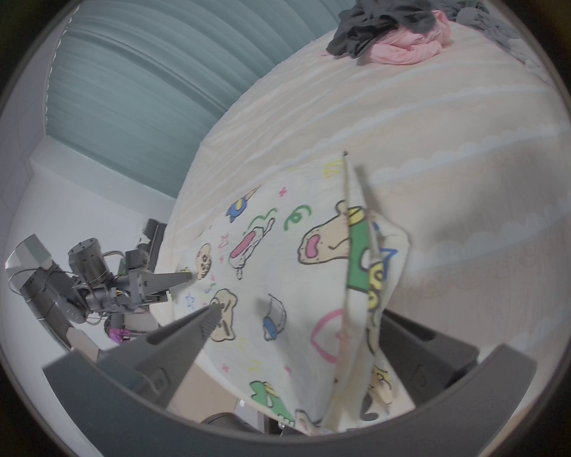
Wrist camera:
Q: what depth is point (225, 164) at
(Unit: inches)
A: Its depth is about 16.1 inches.
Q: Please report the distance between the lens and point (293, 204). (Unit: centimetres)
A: Looks like 11.0 centimetres.
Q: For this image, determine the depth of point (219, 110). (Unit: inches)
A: The camera is 45.0 inches from point (219, 110).
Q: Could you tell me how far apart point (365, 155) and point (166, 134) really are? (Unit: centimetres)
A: Estimated: 200.2 centimetres.
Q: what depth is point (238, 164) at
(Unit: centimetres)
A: Roughly 33.9 centimetres from the viewpoint.
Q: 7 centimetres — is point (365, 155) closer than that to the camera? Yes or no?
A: No.
